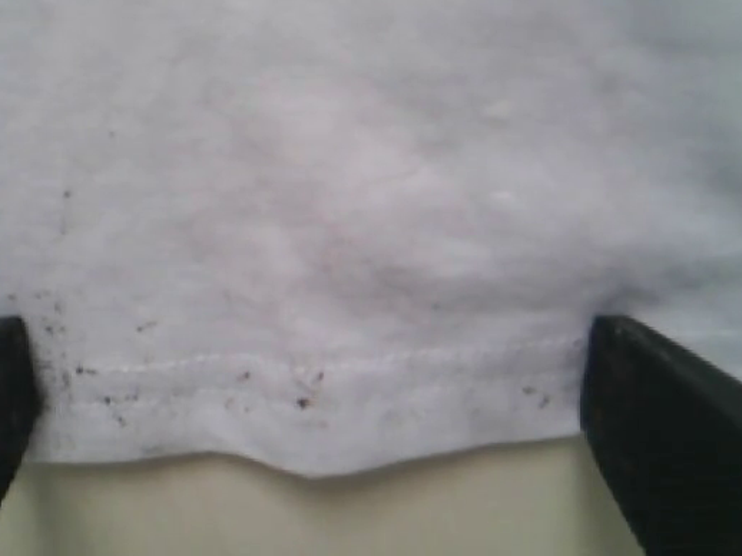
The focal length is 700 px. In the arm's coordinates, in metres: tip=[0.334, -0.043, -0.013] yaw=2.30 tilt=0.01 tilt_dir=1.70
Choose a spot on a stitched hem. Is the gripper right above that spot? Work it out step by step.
Stitched hem: at (307, 377)
Going straight down, the gripper lands at: (311, 358)
Offset right in the picture: about -0.001 m
Offset up in the picture: about -0.004 m
Picture right, in the arm's axes = (cos(yaw), sin(yaw)) = (cos(2.30), sin(2.30)) = (-0.666, 0.746)
Picture up, in the arm's axes = (-sin(yaw), cos(yaw)) = (-0.746, -0.666)
Move = offset right * picture right + offset up * picture up = -0.001 * (-0.666, 0.746) + (-0.004) * (-0.746, -0.666) = (0.004, 0.002) m
New position = tip + move = (0.334, -0.043) + (0.004, 0.002) = (0.338, -0.041) m
Length of the move = sqrt(0.004^2 + 0.002^2) = 0.004 m
Lined up (within 0.02 m)? 0.004 < 0.02, so yes
